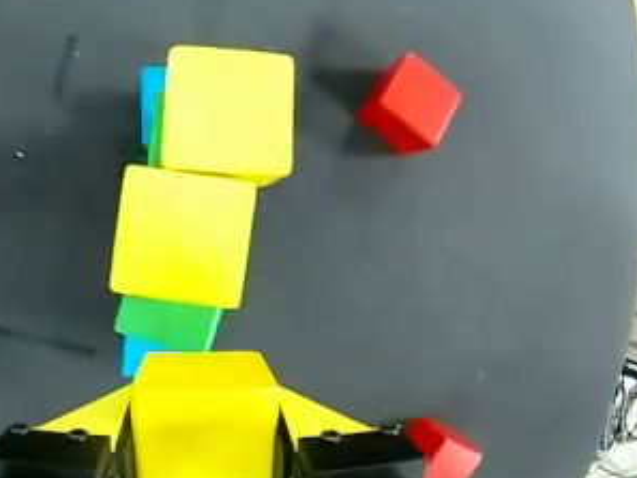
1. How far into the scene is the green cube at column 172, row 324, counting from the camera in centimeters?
12.6
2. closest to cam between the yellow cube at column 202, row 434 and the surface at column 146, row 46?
yellow cube at column 202, row 434
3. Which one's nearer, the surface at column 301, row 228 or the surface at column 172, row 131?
surface at column 172, row 131
